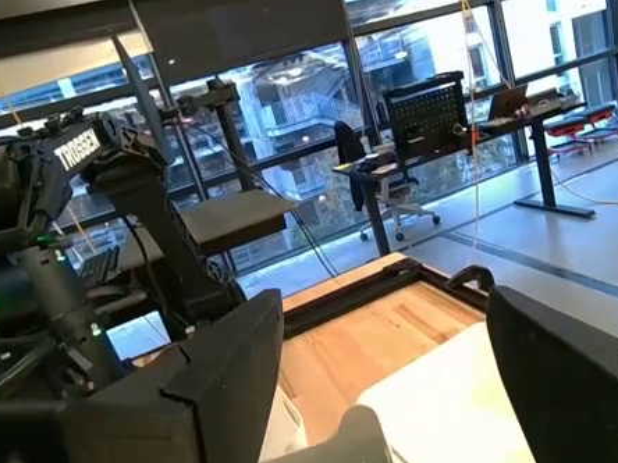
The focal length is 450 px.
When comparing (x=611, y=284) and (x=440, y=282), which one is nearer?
(x=440, y=282)

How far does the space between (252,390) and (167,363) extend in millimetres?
18

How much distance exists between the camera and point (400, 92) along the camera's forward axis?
8.098ft

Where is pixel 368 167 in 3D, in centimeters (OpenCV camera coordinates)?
(39.4, -42.0, 294.0)

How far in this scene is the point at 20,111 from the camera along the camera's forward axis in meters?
3.307

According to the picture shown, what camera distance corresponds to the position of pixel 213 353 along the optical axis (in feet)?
0.238

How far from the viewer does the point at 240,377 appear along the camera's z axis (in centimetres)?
7.5

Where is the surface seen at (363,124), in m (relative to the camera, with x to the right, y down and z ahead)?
(0.481, -0.923, 3.860)

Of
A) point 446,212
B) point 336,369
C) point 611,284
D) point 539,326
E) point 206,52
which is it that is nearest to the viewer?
point 539,326

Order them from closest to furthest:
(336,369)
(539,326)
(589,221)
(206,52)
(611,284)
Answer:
(539,326)
(336,369)
(611,284)
(589,221)
(206,52)

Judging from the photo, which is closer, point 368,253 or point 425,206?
point 368,253

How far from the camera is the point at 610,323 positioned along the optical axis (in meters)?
1.941

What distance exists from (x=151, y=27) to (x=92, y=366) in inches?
140.59

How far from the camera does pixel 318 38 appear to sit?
11.940 ft

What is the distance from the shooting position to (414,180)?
146.02 inches

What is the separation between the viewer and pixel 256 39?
3533 mm

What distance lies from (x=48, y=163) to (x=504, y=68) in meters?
4.730

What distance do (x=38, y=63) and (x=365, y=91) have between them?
2.405 meters

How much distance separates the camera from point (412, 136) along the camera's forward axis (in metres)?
2.555

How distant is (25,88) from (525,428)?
3902 millimetres

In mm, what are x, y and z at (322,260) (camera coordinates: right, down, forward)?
(111, 224, 3495)

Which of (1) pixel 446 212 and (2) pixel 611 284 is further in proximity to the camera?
(1) pixel 446 212

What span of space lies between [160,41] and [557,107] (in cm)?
285.3
